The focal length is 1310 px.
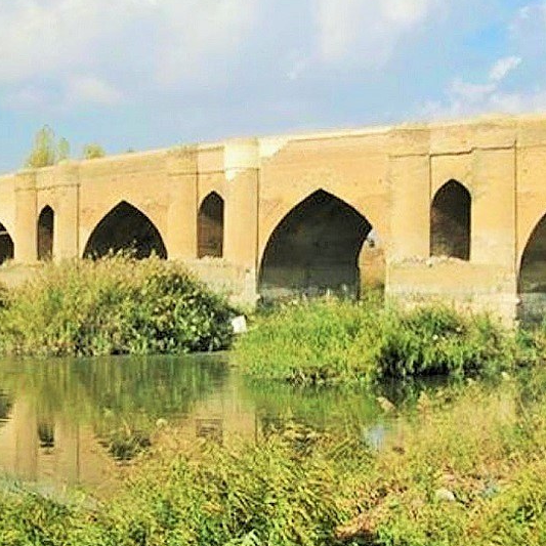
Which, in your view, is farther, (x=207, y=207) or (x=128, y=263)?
(x=207, y=207)

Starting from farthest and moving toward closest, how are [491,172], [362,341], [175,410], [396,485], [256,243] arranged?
[256,243] > [491,172] > [362,341] > [175,410] > [396,485]

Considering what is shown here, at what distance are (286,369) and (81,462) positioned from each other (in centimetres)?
720

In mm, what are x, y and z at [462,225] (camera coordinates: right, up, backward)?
(3474, 864, -24042)

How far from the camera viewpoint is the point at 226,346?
24.4 m

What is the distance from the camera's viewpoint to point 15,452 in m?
12.2

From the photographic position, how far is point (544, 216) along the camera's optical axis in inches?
839

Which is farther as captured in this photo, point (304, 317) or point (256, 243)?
point (256, 243)

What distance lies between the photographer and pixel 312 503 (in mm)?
6788

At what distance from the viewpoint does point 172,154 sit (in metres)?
29.5

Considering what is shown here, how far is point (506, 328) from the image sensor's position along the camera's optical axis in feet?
71.0

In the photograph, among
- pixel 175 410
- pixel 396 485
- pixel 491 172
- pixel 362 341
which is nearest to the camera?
pixel 396 485

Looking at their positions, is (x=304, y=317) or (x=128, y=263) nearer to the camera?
(x=304, y=317)

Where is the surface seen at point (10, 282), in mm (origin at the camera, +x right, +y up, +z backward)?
(-6517, -230, -32714)

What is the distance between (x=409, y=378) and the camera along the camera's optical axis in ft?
60.8

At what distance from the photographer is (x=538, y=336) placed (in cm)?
2135

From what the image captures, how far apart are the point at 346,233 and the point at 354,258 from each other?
100 cm

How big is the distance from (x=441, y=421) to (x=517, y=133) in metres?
12.7

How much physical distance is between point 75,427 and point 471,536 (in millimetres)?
7969

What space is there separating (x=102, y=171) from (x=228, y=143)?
5434 millimetres

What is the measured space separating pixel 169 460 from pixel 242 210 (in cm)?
2026

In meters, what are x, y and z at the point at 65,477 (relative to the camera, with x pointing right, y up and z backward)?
(-1.67, -1.64, -10.52)

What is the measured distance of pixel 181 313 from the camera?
2404 cm
